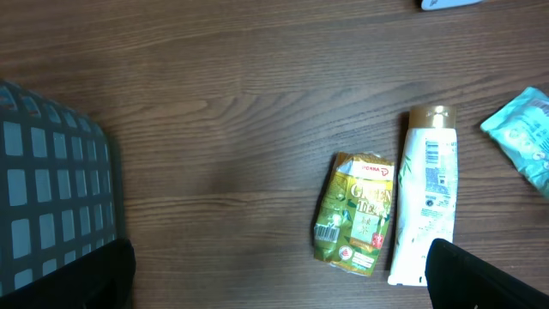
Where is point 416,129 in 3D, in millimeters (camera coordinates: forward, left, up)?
(313, -158, 30)

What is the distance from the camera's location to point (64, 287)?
66 millimetres

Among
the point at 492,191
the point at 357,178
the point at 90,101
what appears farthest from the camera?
the point at 90,101

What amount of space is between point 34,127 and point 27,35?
0.27m

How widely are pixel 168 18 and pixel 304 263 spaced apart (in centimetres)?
36.9

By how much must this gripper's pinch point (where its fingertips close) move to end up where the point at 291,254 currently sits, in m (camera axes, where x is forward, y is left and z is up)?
(0.254, -0.020, -0.090)

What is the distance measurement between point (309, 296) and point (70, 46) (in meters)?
0.46

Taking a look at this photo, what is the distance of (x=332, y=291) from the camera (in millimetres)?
344

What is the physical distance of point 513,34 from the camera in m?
0.35

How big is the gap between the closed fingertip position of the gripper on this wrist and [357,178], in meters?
0.22

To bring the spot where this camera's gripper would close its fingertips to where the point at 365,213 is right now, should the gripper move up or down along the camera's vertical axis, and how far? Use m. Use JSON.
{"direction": "down", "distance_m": 0.029}

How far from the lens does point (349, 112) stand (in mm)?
355

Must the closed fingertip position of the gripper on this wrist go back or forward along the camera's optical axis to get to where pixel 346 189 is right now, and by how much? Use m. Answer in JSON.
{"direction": "forward", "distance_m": 0.211}

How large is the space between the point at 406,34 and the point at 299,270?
330mm

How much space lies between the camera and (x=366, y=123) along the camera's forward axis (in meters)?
0.35

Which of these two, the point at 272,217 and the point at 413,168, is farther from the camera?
the point at 272,217

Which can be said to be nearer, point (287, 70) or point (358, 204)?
point (358, 204)

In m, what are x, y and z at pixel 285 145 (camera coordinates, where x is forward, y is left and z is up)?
(0.357, -0.012, 0.013)

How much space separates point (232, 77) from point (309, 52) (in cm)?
10.5

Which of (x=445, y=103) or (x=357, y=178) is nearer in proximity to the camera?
(x=357, y=178)

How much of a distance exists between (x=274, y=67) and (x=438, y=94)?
0.21m

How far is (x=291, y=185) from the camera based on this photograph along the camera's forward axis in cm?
35.4

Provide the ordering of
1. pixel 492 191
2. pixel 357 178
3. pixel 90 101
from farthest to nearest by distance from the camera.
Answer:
pixel 90 101
pixel 492 191
pixel 357 178

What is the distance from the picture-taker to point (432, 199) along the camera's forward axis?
0.30 meters

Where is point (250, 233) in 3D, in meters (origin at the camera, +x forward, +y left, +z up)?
(0.354, 0.033, -0.099)

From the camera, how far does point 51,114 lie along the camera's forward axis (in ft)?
0.81

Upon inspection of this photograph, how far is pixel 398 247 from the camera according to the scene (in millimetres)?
323
